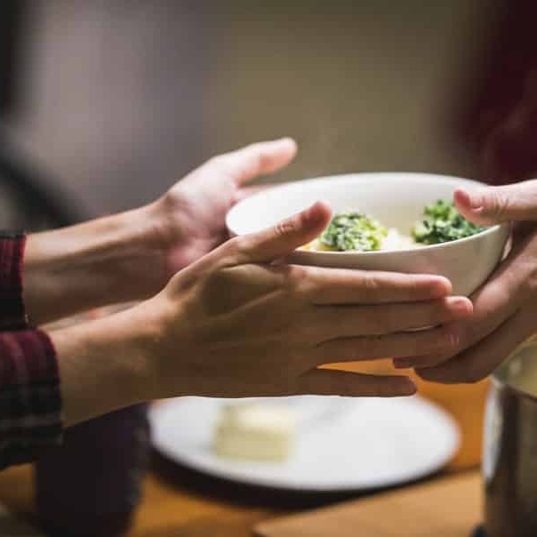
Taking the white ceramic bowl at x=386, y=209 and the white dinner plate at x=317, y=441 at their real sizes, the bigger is the white dinner plate.
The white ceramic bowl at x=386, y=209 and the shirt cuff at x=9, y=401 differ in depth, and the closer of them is the shirt cuff.
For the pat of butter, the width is 6.0 cm.
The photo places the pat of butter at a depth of 123.6 cm.
